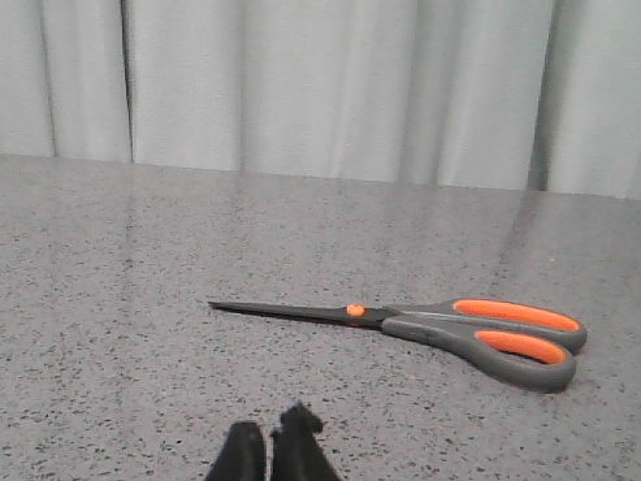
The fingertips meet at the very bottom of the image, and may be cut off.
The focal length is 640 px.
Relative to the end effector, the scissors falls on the right.
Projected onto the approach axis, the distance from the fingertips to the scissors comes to 205 mm.
